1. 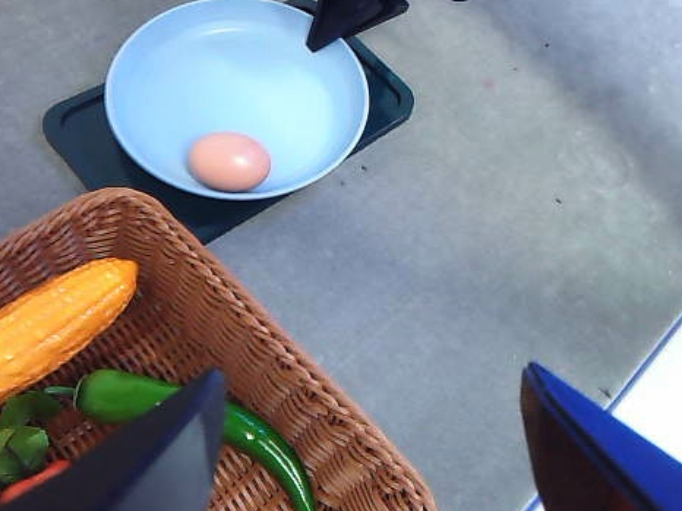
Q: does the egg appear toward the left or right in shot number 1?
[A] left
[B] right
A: A
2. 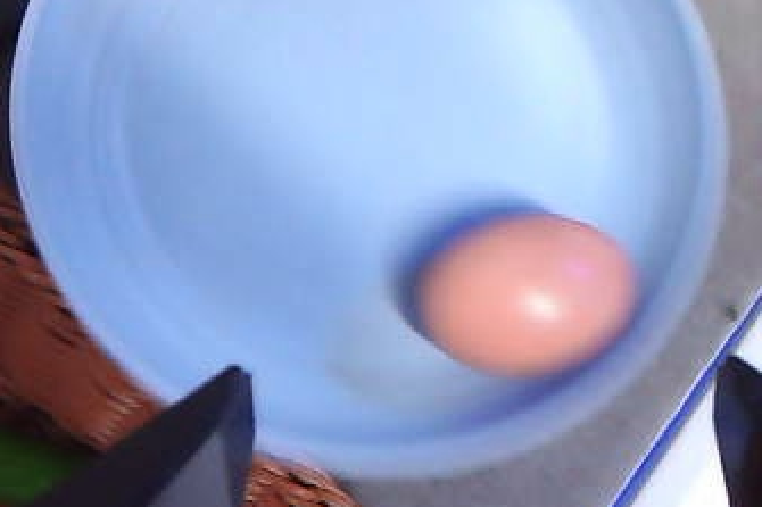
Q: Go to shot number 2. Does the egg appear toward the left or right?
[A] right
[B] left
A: A
